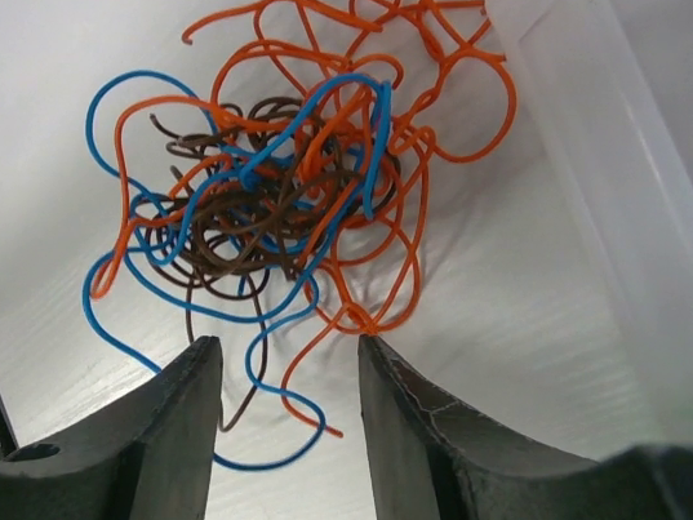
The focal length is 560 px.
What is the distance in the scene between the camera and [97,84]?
0.23m

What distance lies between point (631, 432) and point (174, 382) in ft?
0.41

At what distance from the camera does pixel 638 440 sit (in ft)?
0.51

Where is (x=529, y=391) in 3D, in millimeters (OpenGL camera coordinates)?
(53, -38, -166)

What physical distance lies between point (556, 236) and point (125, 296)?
166 mm

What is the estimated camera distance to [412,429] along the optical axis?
0.09 m

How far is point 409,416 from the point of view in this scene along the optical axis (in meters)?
0.09

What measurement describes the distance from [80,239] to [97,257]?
1.3 centimetres

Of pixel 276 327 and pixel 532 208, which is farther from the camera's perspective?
pixel 276 327

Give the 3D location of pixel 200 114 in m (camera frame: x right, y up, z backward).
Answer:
(-0.056, 0.056, -0.211)

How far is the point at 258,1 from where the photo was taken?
0.651ft

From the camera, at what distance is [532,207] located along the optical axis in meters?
0.17

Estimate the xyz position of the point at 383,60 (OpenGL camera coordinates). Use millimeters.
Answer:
(11, 63, -181)

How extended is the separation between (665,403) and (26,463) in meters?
0.12

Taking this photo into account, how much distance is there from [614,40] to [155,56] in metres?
0.17

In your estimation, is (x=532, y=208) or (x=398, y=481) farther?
(x=532, y=208)

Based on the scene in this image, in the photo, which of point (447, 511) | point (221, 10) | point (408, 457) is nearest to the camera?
point (447, 511)

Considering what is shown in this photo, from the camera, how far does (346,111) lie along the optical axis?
5.83 inches

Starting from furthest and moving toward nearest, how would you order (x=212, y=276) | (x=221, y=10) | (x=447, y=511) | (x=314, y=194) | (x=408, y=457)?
1. (x=221, y=10)
2. (x=212, y=276)
3. (x=314, y=194)
4. (x=408, y=457)
5. (x=447, y=511)

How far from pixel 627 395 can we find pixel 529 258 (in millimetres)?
45

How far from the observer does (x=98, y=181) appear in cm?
23.2

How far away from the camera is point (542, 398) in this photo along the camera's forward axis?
0.16 meters
